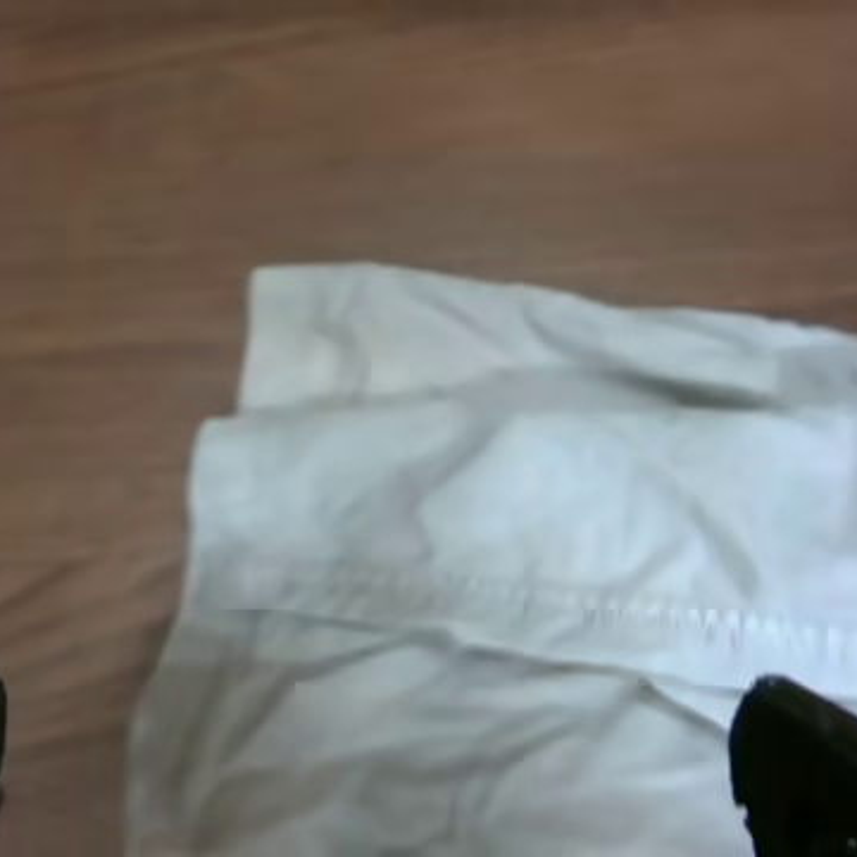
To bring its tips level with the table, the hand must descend 8.3 in.
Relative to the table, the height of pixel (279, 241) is 0.0 in.
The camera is 12.3 in above the table.
